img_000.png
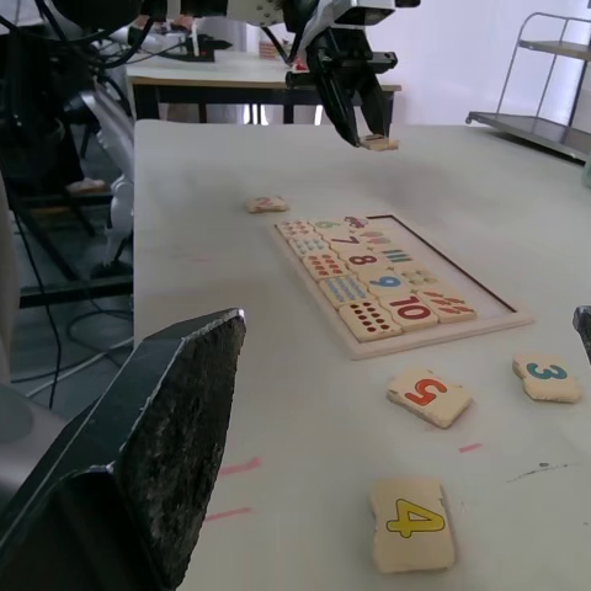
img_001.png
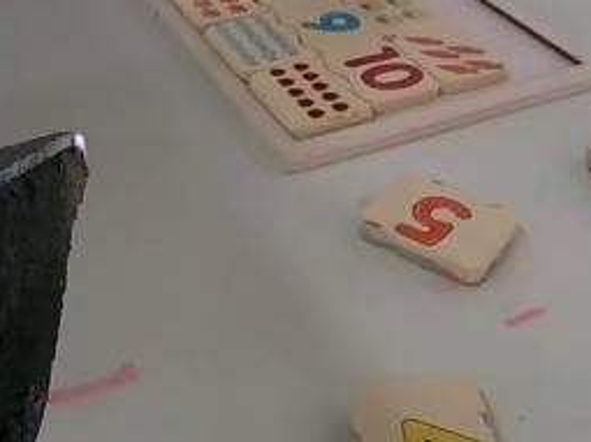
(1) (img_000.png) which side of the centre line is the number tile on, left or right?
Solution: right
